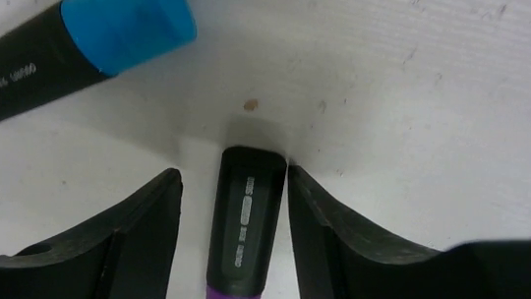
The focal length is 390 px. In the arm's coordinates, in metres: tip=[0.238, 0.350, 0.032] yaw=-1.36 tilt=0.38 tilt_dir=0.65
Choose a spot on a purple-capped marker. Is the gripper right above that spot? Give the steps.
Purple-capped marker: pixel (244, 240)
Spot straight below the gripper: (234, 175)
Offset right in the picture ≈ 0.006 m
Offset up in the picture ≈ -0.022 m
Picture right, in the arm's axes = (cos(yaw), sin(yaw)) = (cos(-1.36), sin(-1.36)) = (0.209, -0.978)
Picture up, in the arm's axes = (-sin(yaw), cos(yaw)) = (0.978, 0.209)
Move = offset right · picture right + offset up · picture up = 0.006 · (0.209, -0.978) + (-0.022) · (0.978, 0.209) = (-0.020, -0.010) m
Goal = tip + move = (0.238, 0.350) + (-0.020, -0.010) = (0.218, 0.340) m
Distance to move = √((-0.020)² + (-0.010)²) = 0.022 m
Lined up (within 0.02 m)? 0.022 ≥ 0.02, so no
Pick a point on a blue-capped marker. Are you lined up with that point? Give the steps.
Blue-capped marker: pixel (69, 53)
Spot straight below the gripper: (234, 175)
Offset right in the picture ≈ -0.046 m
Offset up in the picture ≈ 0.052 m
Picture right, in the arm's axes = (cos(yaw), sin(yaw)) = (cos(-1.36), sin(-1.36)) = (0.209, -0.978)
Picture up, in the arm's axes = (-sin(yaw), cos(yaw)) = (0.978, 0.209)
Move = offset right · picture right + offset up · picture up = -0.046 · (0.209, -0.978) + 0.052 · (0.978, 0.209) = (0.041, 0.056) m
Goal = tip + move = (0.238, 0.350) + (0.041, 0.056) = (0.279, 0.406) m
Distance to move = √(0.041² + 0.056²) = 0.069 m
Lined up (within 0.02 m)? 0.069 ≥ 0.02, so no
